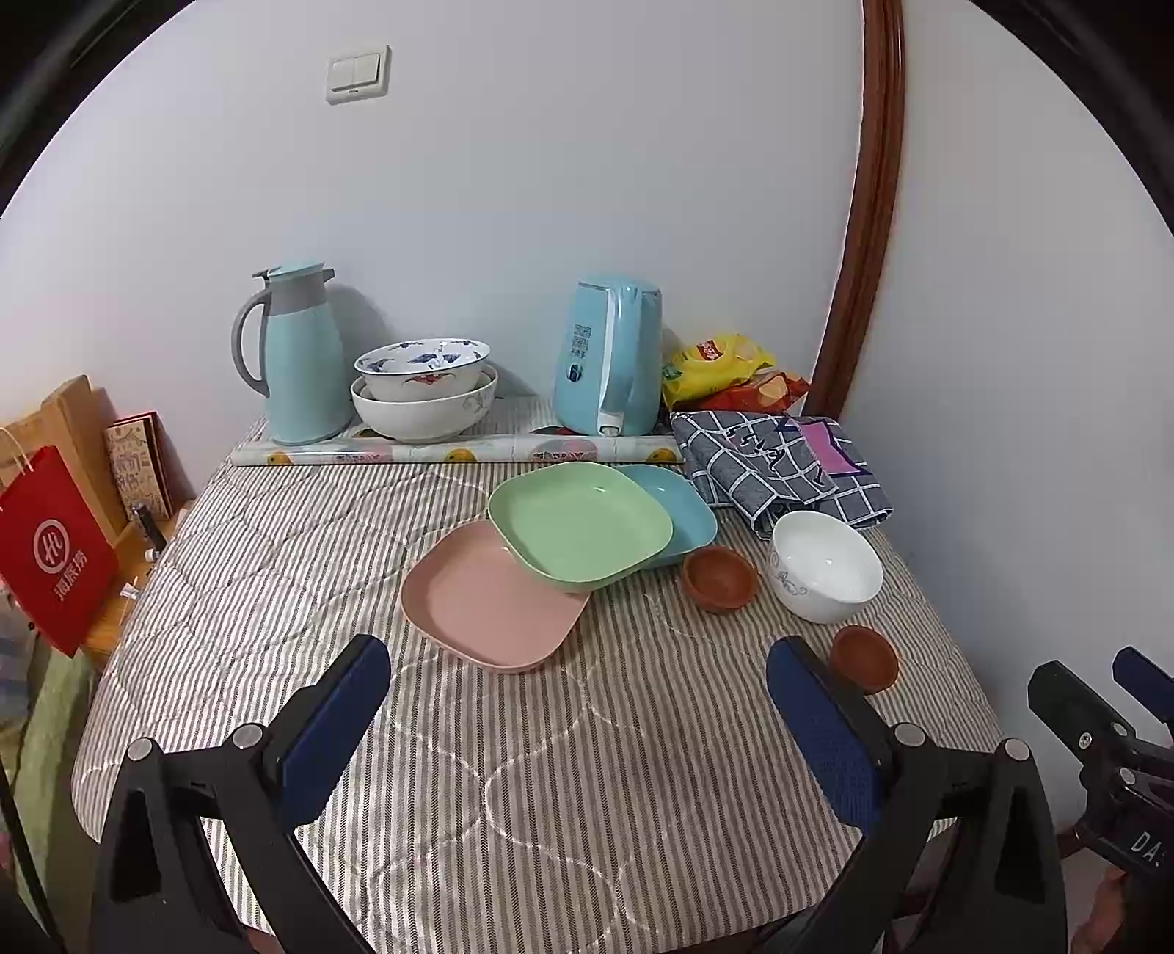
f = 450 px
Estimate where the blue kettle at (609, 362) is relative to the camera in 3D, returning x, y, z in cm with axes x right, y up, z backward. (3.3, 16.2, -47.9)
